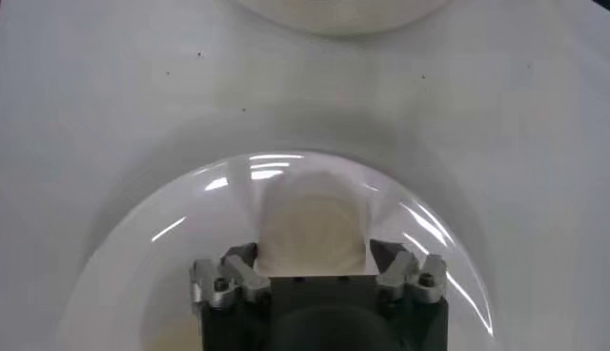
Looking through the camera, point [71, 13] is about 259 mm away.
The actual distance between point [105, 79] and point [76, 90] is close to 24 mm.
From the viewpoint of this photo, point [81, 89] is 255 mm away.
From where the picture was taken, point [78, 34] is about 258 mm away.
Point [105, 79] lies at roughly 256 mm from the camera.
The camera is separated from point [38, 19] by 258 mm.
